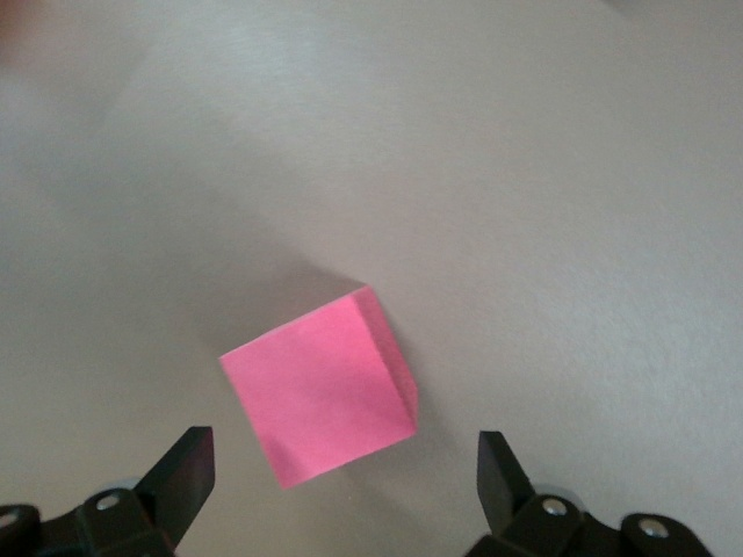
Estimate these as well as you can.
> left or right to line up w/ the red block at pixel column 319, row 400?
Left.
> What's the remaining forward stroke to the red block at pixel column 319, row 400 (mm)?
~10 millimetres.
